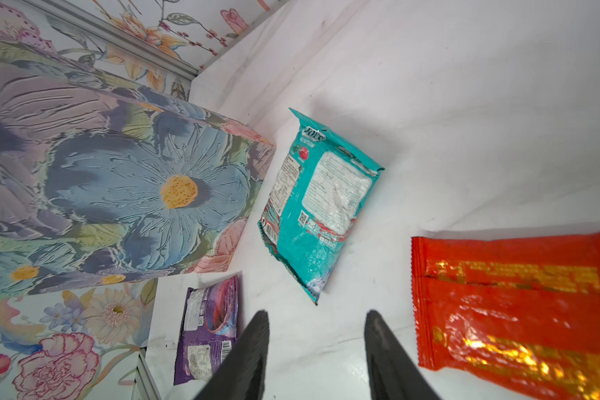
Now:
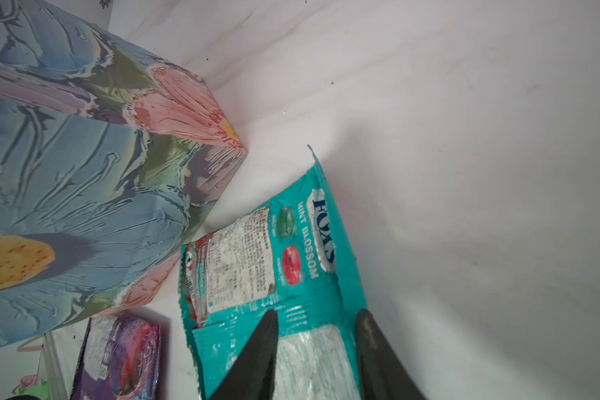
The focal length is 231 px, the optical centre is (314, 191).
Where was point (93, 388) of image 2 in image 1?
[193, 336]
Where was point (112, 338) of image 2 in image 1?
[205, 299]
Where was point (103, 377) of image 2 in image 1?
[201, 324]
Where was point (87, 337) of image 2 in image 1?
[185, 310]
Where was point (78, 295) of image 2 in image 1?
[200, 227]
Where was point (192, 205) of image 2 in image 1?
[251, 178]
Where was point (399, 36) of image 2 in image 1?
[333, 67]
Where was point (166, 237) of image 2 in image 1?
[239, 198]
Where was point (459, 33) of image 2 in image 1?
[353, 57]
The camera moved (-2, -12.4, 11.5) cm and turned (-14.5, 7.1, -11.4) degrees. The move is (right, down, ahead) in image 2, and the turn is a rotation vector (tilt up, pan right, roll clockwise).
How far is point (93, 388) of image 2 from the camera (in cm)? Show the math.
Same point in image 1: (193, 336)
Lens distortion: small, but non-square pixels can throw off triangulation
Depth by eye ≈ 24.5 cm
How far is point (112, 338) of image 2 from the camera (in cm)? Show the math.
Same point in image 1: (205, 299)
Lens distortion: small, but non-square pixels can throw off triangulation
Depth by eye ≈ 25.0 cm
